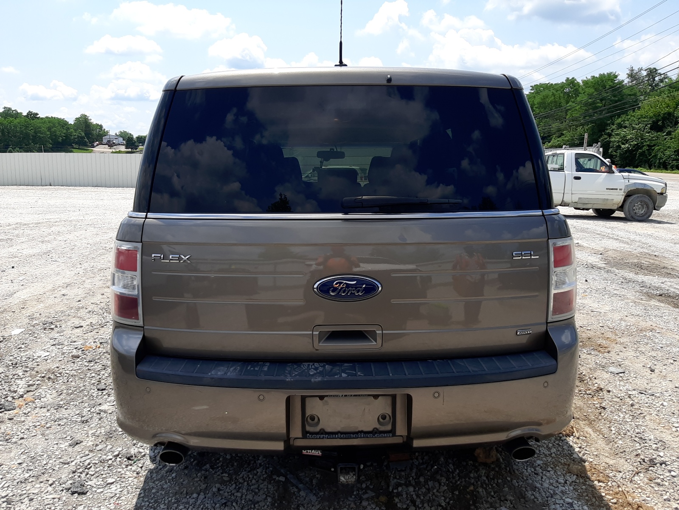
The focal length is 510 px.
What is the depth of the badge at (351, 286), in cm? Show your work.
Edge pixels: (313, 288), (381, 288)
Physical size: about 22.5 cm
Apparent size = 381 - 313 = 68 px
Distance from the camera = focal length * physical size / apparent size = 510 * 22.5 / 68 = 168.8 cm
